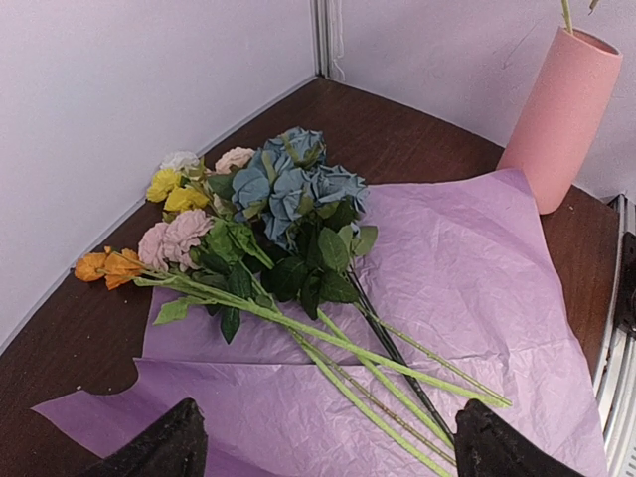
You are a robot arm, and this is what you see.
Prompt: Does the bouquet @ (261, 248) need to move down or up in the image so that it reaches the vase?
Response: Up.

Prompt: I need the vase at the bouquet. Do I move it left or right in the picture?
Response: Left.

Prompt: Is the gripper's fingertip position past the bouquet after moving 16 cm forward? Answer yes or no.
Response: No.

